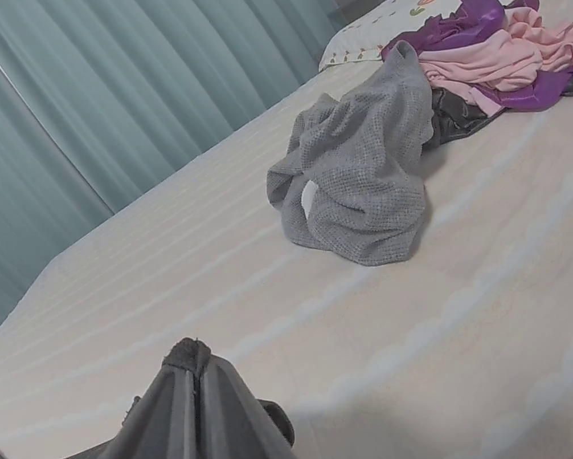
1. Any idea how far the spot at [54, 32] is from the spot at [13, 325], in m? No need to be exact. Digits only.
1.36
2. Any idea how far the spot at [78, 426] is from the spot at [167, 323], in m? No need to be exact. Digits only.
0.15
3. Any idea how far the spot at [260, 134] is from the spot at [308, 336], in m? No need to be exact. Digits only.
0.71
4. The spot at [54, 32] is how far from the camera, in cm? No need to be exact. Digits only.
93
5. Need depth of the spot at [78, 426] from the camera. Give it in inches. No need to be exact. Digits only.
9
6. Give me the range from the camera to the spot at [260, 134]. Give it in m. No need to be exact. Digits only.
0.84
